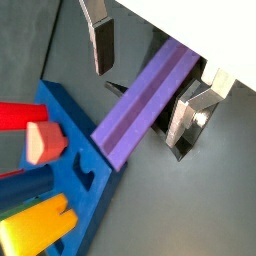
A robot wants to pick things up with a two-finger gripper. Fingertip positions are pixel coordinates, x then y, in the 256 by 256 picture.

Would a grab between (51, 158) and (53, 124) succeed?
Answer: No

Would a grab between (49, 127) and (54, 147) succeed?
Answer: No

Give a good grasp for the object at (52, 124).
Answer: [[49, 113], [53, 168]]

